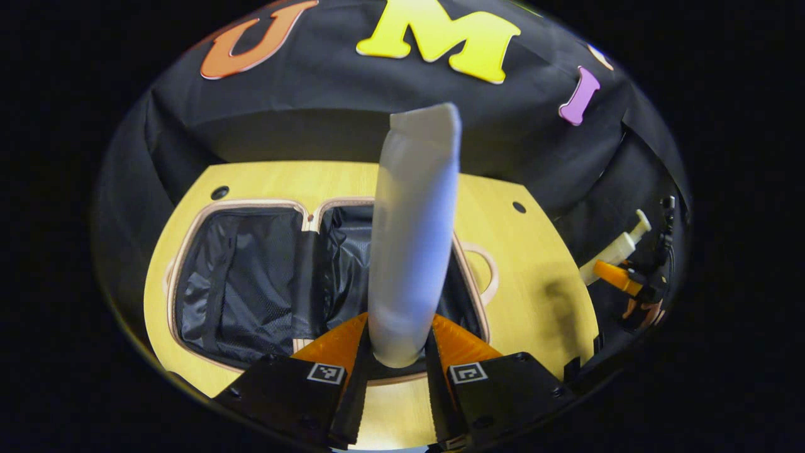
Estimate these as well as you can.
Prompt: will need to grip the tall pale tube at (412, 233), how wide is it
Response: Best guess: 3.5 cm.

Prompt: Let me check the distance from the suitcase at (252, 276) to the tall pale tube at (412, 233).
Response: Best guess: 24.3 cm.

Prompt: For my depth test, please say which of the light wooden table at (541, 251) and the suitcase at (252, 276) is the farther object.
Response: the light wooden table

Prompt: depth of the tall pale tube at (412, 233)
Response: Looks like 7.3 cm.

